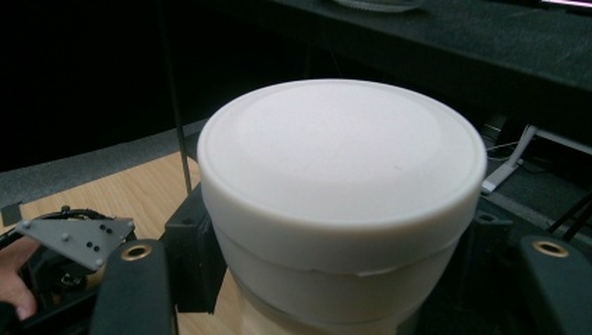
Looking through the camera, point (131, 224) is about 0.27 meters away.
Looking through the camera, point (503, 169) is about 1.68 meters away.
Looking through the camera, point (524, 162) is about 1.82 meters away.
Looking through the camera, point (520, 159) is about 1.82 meters away.
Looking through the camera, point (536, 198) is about 1.54 meters away.
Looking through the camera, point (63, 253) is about 0.23 meters away.
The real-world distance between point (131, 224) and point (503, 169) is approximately 1.92 meters.
